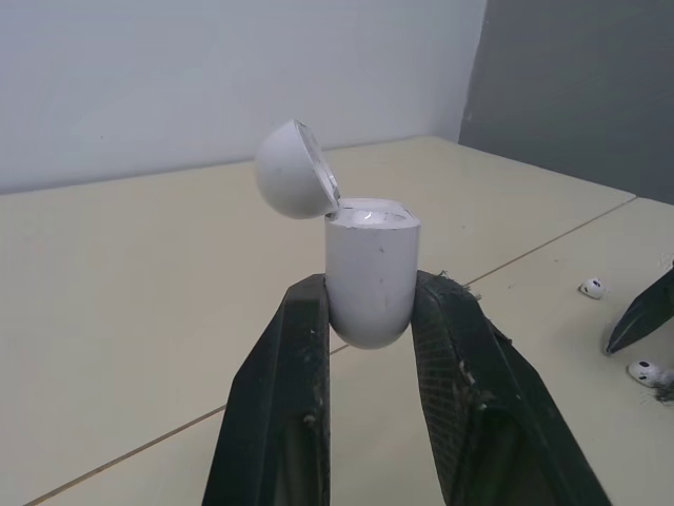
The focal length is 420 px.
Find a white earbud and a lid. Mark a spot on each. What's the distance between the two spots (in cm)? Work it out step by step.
White earbud: at (593, 287), depth ≈ 32.7 cm
Lid: at (296, 179), depth ≈ 8.1 cm
Difference across the image ≈ 21.5 cm
Depth difference = 32.7 - 8.1 = 24.6 cm
Distance = sqrt(difference across the image^2 + depth difference^2) = sqrt(21.5^2 + 24.6^2) = 32.7 cm
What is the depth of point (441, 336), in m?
0.070
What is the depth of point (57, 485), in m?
0.174
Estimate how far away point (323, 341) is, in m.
0.070
